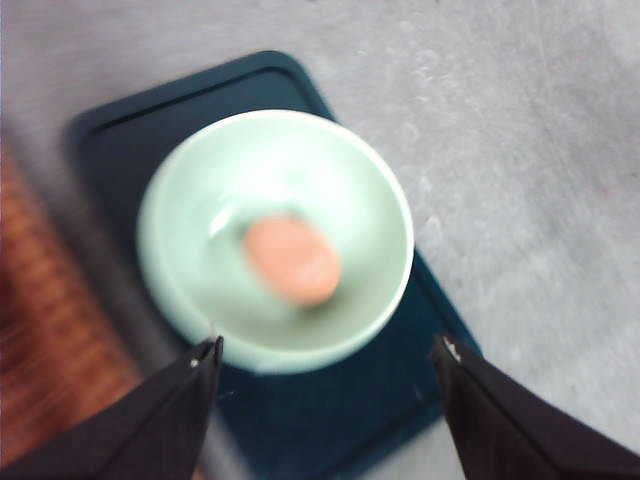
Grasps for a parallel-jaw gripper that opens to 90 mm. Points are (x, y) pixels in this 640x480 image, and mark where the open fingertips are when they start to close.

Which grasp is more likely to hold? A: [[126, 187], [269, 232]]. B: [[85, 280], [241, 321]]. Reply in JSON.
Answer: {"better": "A", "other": "slips"}

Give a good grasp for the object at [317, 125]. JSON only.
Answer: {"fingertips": [[257, 271], [380, 345]]}

